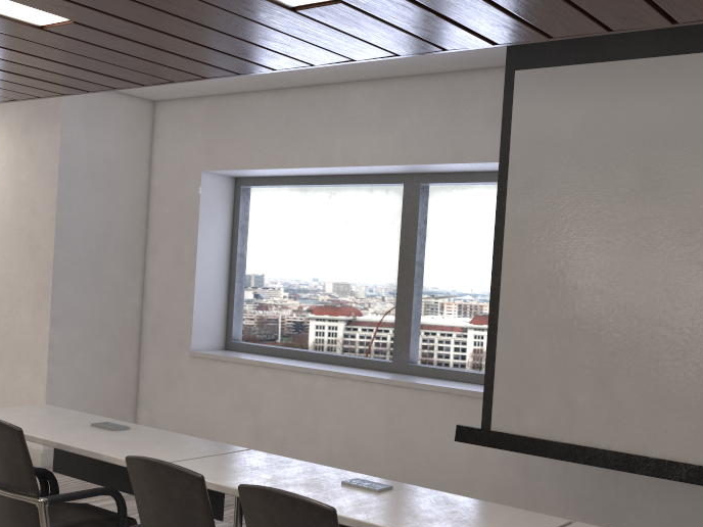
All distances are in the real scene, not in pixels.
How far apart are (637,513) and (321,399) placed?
2309 mm

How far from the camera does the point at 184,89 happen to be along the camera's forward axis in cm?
698

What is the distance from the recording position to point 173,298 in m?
7.31

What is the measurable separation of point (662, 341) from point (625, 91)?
124cm

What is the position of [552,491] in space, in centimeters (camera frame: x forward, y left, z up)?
(526, -118, -134)

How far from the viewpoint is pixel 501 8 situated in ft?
9.75

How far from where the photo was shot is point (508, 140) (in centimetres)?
485

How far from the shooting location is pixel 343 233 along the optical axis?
6832 millimetres

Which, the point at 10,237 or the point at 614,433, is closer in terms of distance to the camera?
the point at 614,433

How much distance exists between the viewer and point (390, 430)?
5.97 metres

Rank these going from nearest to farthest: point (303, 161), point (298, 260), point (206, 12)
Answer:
1. point (206, 12)
2. point (303, 161)
3. point (298, 260)

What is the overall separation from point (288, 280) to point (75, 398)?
189 cm

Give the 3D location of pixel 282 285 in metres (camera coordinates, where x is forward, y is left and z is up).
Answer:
(7.18, 0.55, -0.18)

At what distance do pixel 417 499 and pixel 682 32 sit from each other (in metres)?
2.60

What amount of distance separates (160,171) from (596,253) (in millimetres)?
4120

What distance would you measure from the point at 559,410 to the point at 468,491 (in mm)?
1253

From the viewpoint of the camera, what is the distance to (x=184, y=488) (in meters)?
2.87

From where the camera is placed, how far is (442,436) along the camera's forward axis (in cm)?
572

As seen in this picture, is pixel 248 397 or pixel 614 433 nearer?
pixel 614 433

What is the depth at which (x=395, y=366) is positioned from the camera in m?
6.42

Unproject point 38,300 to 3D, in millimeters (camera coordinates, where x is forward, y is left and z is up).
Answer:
(6932, 2385, -286)

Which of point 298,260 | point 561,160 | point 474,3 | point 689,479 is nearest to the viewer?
point 474,3
